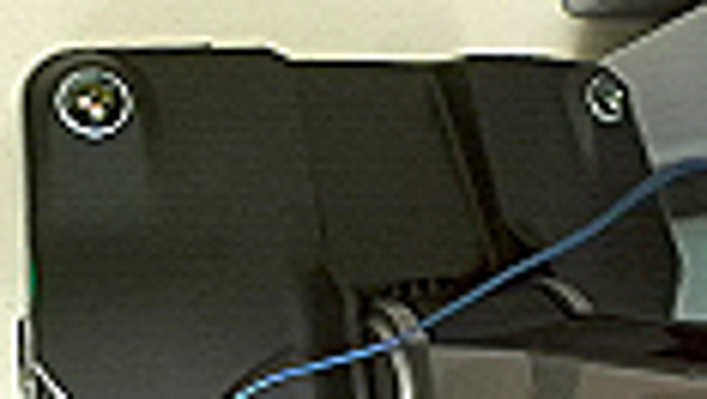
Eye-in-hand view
Prompt: Nearer to camera: the point at 148,105, or the point at 480,166?
Response: The point at 148,105

Prompt: please estimate depth for the point at 438,347
Measure in m.
Response: Approx. 0.357 m

Prompt: Camera distance of the point at 474,214? Measure in m.
Response: Approx. 0.566 m

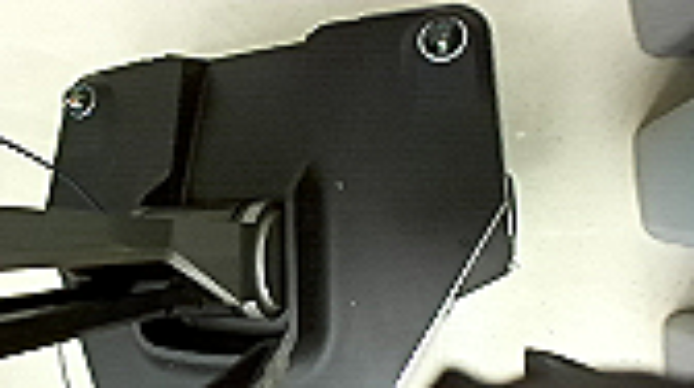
Prompt: Nearer to camera: the point at 386,187, or the point at 237,134?
Response: The point at 386,187

Prompt: please estimate depth for the point at 543,18
Measure in m.
Response: Approx. 0.653 m

Prompt: Camera distance of the point at 563,299? Measure in m.
Response: Approx. 0.600 m

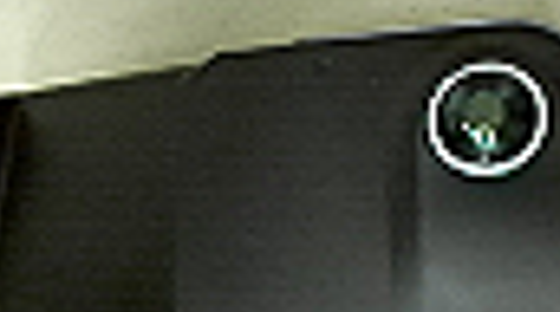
Prompt: Nearer to camera: the point at 517,120, or the point at 192,9?
Response: The point at 517,120

Prompt: please estimate depth for the point at 263,120
Measure in m.
Response: Approx. 0.321 m

Prompt: Camera distance of the point at 270,29? Measure in m.
Response: Approx. 0.638 m

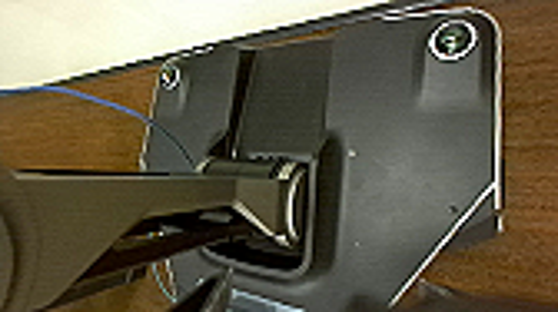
Prompt: Nearer to camera: the point at 257,141, or the point at 204,220?
Response: The point at 204,220

Prompt: please estimate depth for the point at 204,297
Measure in m.
Response: Approx. 0.116 m

Prompt: Camera distance of the point at 396,111? Measure in m.
Response: Approx. 0.438 m

